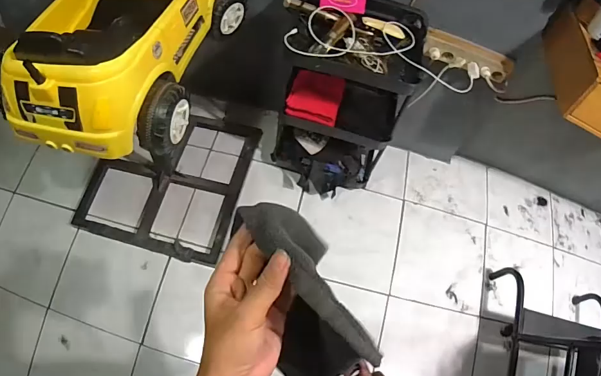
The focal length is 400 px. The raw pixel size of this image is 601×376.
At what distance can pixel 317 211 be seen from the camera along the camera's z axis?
1.463 m

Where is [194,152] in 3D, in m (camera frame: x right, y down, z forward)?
(-0.413, -0.144, 1.520)

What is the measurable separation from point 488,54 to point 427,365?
3.457 ft

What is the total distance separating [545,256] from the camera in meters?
1.484

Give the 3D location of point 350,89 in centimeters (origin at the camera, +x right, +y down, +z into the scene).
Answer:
(16.6, -32.5, 126.2)

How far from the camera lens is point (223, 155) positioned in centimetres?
151.2

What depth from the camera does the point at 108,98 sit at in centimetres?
64.0

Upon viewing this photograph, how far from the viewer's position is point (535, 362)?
1.296 meters

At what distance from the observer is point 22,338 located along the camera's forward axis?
3.628 ft

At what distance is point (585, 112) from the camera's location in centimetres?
81.9

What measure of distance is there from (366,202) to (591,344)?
94.2 centimetres

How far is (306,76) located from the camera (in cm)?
124.6

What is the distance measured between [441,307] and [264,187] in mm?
786

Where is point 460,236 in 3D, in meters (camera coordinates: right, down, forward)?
(0.643, 0.180, 1.479)

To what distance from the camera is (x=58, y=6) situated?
74.9 cm
